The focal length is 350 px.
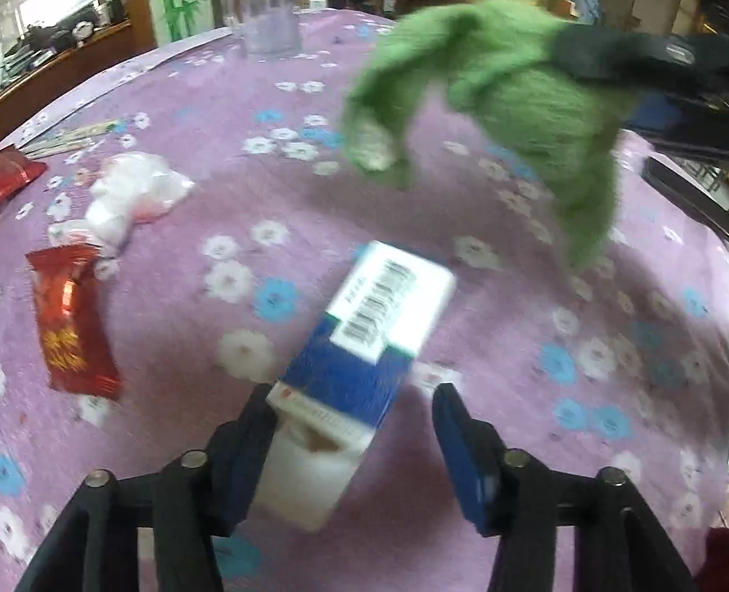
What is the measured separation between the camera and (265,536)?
102 mm

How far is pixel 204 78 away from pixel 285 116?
18.4 centimetres

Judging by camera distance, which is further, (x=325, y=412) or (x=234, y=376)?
(x=234, y=376)

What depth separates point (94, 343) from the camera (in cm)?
12.2

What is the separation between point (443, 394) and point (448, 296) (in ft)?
0.228

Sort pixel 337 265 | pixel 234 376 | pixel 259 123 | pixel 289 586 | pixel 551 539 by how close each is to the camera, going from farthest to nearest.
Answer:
pixel 259 123 > pixel 337 265 > pixel 234 376 > pixel 289 586 > pixel 551 539

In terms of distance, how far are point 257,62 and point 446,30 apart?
15.43 inches

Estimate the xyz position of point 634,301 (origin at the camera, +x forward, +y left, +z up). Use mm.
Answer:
(175, -176, -3)

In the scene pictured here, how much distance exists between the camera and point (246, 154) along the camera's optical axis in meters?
0.233

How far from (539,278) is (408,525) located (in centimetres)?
14.5

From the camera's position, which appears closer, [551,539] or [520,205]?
[551,539]

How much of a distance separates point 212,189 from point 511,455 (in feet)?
0.724

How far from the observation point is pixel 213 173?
219 mm

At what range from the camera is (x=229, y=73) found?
0.342 metres

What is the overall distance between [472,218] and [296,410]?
0.511 ft

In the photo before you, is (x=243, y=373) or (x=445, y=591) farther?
(x=243, y=373)

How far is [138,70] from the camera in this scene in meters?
0.384

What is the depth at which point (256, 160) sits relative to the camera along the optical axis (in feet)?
0.749

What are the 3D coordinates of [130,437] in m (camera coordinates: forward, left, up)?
(0.116, 0.102, -0.061)

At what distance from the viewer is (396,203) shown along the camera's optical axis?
205 millimetres

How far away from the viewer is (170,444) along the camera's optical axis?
0.387 ft

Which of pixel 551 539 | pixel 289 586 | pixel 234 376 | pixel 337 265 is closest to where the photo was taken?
pixel 551 539

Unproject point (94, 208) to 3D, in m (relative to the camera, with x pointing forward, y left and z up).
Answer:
(0.147, 0.152, 0.050)
